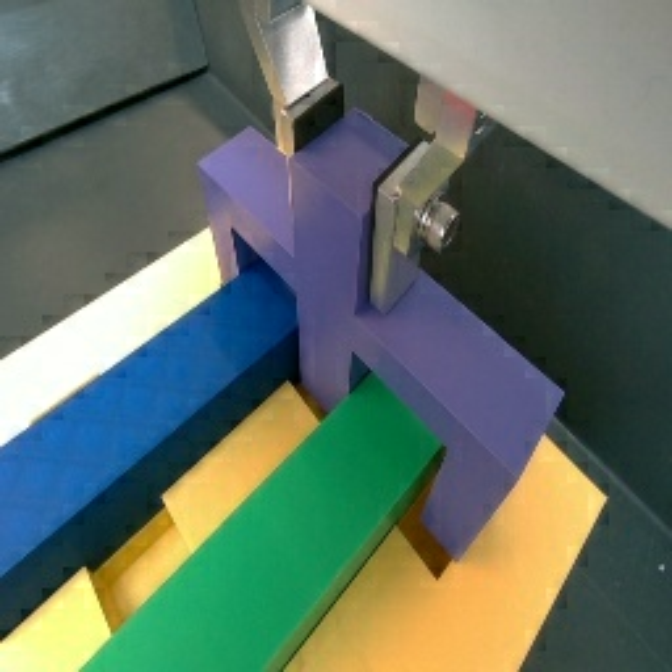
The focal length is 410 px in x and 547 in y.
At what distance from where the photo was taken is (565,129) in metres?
0.065

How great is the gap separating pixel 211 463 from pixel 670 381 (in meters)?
0.239

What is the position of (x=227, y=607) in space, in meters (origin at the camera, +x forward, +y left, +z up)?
(0.131, 0.033, -0.066)

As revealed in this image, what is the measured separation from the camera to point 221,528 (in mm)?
142

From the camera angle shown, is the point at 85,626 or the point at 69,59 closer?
the point at 85,626

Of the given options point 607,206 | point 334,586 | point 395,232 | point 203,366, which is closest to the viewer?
point 395,232

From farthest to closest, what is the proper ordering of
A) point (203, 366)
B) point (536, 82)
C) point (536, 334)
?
point (536, 334)
point (203, 366)
point (536, 82)

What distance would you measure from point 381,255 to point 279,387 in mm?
93

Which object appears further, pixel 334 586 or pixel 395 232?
pixel 334 586

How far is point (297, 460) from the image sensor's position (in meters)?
0.155

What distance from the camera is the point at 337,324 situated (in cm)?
15.4

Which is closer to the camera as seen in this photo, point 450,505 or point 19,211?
point 450,505

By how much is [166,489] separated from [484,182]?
9.01 inches

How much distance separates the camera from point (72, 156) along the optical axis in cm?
36.7

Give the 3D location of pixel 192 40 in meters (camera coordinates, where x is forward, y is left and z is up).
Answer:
(0.437, 0.146, 0.238)

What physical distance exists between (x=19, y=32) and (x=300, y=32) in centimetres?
38.4

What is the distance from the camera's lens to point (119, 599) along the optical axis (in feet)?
0.571

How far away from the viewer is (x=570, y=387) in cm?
25.6

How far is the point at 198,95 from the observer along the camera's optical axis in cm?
42.5

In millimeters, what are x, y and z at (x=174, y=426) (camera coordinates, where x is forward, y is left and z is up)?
(160, 60, -27)

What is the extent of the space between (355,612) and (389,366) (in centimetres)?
7.5

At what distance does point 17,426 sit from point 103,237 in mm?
166

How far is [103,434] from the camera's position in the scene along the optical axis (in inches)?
6.15
